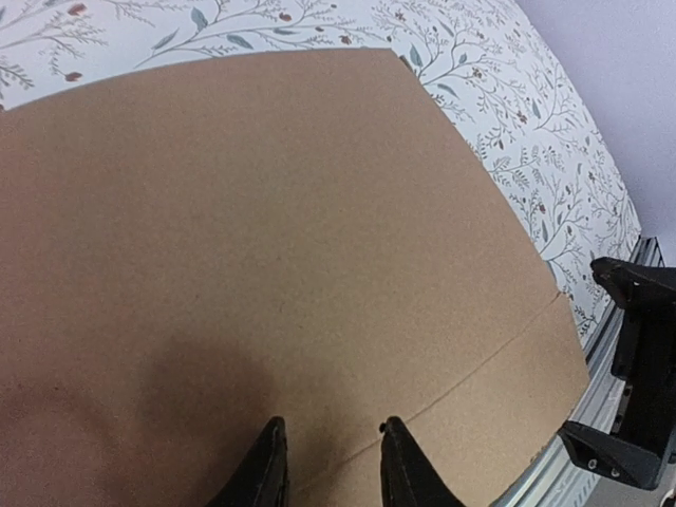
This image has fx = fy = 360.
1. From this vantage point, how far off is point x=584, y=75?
Somewhere near 50.2 centimeters.
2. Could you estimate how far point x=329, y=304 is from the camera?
That's 12.1 centimeters.
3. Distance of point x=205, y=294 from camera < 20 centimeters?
Yep.
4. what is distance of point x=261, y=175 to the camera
About 13.4 centimeters.
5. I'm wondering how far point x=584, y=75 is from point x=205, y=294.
About 72.0 centimeters.
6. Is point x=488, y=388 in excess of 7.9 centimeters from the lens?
Yep.
